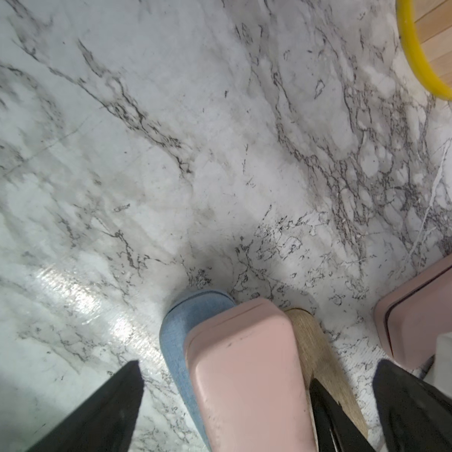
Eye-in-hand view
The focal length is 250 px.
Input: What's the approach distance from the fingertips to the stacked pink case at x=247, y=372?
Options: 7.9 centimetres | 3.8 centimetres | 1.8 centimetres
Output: 3.8 centimetres
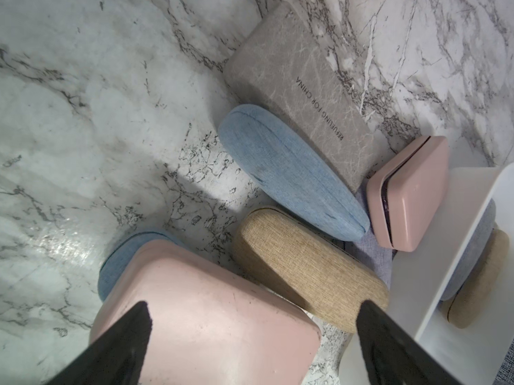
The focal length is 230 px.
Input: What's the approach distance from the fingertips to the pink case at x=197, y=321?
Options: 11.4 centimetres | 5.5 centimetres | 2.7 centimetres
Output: 2.7 centimetres
